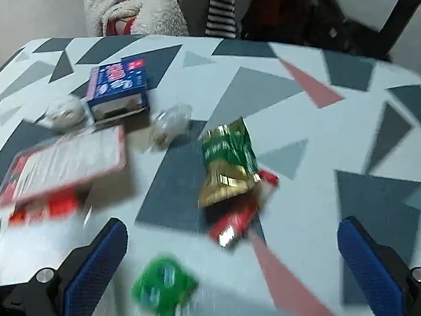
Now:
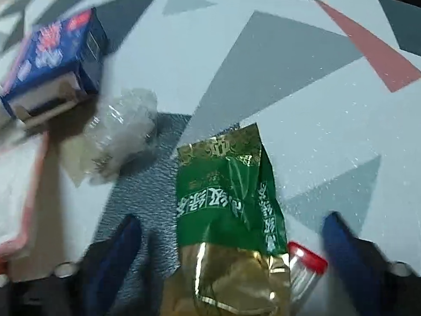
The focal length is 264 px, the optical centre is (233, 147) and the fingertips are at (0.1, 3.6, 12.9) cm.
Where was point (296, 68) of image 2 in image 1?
[263, 98]
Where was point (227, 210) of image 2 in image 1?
[230, 152]
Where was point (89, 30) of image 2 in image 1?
[144, 70]
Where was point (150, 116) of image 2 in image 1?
[187, 118]
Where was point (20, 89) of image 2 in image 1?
[102, 98]
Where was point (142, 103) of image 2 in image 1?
[184, 111]
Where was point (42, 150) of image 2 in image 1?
[121, 133]
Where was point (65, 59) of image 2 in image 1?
[134, 85]
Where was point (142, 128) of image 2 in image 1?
[184, 122]
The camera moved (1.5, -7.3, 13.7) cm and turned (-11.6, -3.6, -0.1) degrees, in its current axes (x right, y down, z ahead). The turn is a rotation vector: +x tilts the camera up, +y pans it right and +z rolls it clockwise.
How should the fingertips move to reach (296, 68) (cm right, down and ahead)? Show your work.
Match in image 1: (263, 98)
Lens distortion: too large to triangulate
Depth by eye ~ 17.9 cm
Right of the camera ~ 4.5 cm
Down from the camera ~ -5.7 cm
Offset = (right, down, depth) - fingertips = (4.5, -5.7, 17.9) - (0.1, 3.6, 12.9) = (4.4, -9.3, 5.0) cm
Between the fingers? no
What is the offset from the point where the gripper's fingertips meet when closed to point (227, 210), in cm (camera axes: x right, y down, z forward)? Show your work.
Match in image 1: (230, 152)
Lens distortion: small
Corrected for the turn = (230, 152) rotated by (11.6, 3.6, 0.1) degrees = (247, 98)
Disparity in y = 98 - 210 = -112 px
Pixels from centre = 98 - 147 = -49 px
Depth = (focal length * move down - pixels from centre * move ahead) / disparity = (264 * (-7.3) - (-49) * 13.7) / (-112) = (-1927.2 - (-671.3)) / (-112) = -1255.9 / (-112) = 11.2 cm
Right of the camera = (x - centre x) * depth / focal length = (227 - 233) * 11.2 / 264 = -0.3 cm
Down from the camera = (y - centre y) * depth / focal length = (210 - 147) * 11.2 / 264 = 2.7 cm
Offset = (right, down, depth) - fingertips = (-0.3, 2.7, 11.2) - (0.1, 3.6, 12.9) = (-0.4, -0.9, -1.7) cm
Between the fingers? maybe
